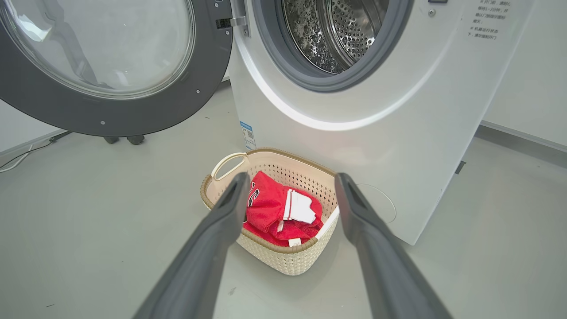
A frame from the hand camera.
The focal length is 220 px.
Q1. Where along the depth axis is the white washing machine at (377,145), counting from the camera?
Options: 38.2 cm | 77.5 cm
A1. 38.2 cm

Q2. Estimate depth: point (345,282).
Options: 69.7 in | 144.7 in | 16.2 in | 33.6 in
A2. 16.2 in

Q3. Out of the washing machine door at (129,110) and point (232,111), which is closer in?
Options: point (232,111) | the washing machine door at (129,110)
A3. the washing machine door at (129,110)

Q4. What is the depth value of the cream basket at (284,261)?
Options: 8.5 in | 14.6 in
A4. 14.6 in

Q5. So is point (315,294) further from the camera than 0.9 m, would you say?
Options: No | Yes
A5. No

